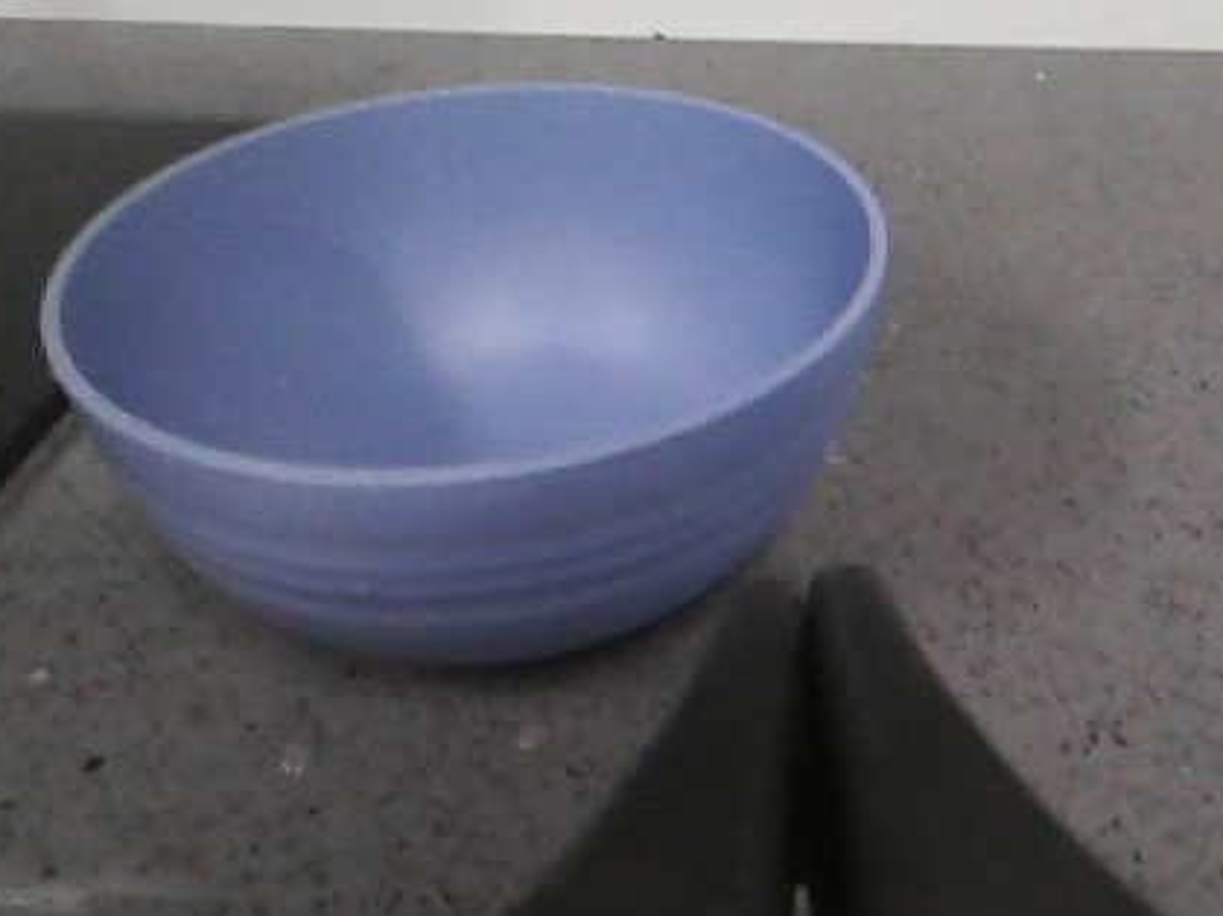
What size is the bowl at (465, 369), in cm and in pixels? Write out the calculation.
Actual size: about 12.6 cm
Opposite edges: (53, 373), (856, 373)
Size in the image = 856 - 53 = 803 px
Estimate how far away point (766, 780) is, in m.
0.082
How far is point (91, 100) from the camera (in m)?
0.499
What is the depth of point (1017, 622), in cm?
28.3
